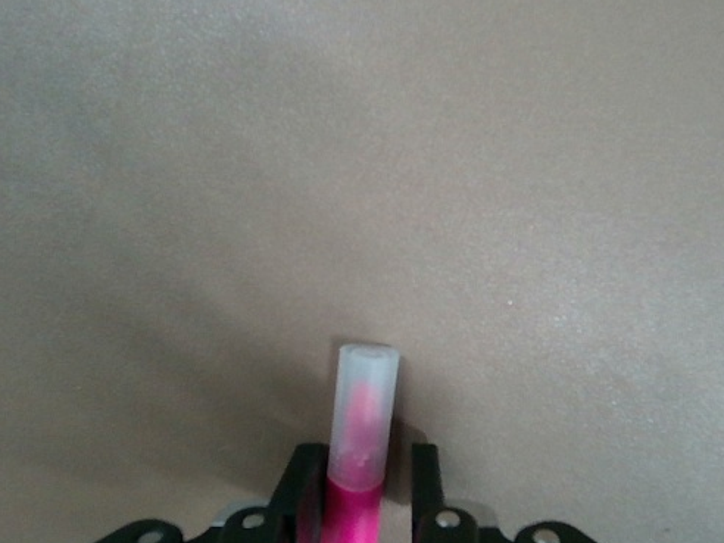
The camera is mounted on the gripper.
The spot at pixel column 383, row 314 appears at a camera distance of 15 cm.
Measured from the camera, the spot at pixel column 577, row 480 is 16 cm away.
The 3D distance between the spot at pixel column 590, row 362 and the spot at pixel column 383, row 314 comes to 6 cm.
